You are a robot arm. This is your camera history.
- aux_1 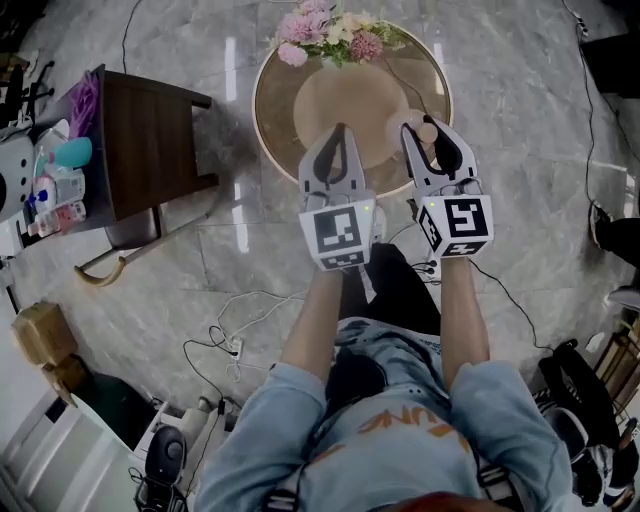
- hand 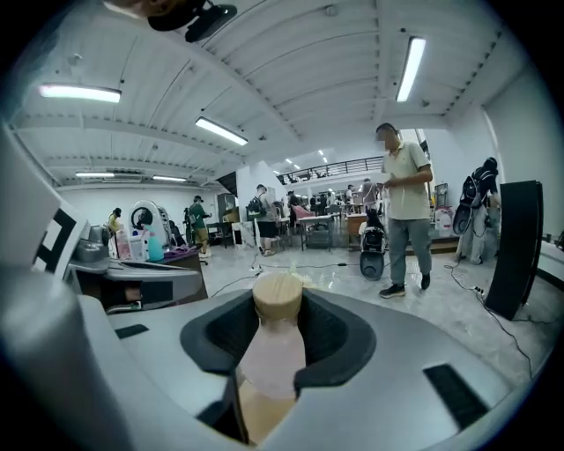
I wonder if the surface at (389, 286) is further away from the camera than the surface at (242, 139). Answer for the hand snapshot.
Nope
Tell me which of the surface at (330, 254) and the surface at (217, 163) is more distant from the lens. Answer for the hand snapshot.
surface at (217, 163)
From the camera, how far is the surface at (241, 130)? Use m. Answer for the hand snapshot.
2.56
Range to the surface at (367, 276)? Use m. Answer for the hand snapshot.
1.51
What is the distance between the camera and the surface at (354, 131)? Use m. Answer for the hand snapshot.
2.58
